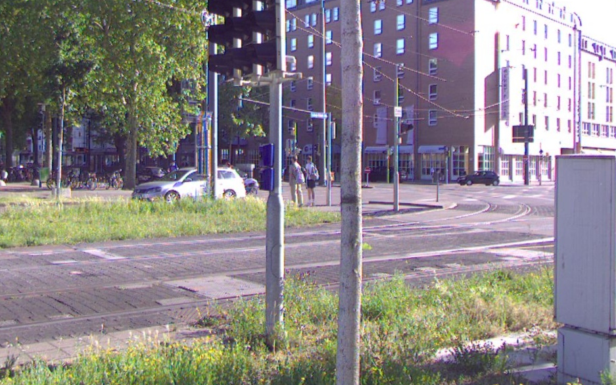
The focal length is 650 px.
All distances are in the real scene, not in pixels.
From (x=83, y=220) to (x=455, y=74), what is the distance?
2491 inches

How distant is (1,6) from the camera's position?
3189cm

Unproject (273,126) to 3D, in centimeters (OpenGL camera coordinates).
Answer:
(-32, 57, -586)

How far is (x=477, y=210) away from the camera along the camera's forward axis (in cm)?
2312

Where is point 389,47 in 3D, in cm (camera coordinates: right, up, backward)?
(948, 1671, -7940)

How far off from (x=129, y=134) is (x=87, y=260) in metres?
28.6

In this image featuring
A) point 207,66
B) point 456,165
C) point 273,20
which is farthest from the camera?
point 456,165

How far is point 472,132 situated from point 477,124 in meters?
1.47

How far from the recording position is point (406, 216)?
19790mm

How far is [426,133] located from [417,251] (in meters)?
65.3

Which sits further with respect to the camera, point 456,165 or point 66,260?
point 456,165

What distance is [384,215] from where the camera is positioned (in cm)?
1976

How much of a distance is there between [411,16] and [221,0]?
74218 mm

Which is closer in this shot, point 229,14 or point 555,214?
point 555,214

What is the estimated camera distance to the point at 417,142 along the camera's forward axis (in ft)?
252

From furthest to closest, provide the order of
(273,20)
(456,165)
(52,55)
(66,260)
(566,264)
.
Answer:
(456,165) → (52,55) → (66,260) → (273,20) → (566,264)

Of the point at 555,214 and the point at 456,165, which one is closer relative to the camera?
the point at 555,214

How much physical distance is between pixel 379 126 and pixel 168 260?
66.3m

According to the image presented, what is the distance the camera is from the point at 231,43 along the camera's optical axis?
17.8 feet

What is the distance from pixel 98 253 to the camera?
422 inches

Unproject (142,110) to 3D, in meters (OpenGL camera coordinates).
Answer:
(-9.19, 4.40, -35.07)

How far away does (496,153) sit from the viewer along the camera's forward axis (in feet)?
253

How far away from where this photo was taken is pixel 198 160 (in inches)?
842
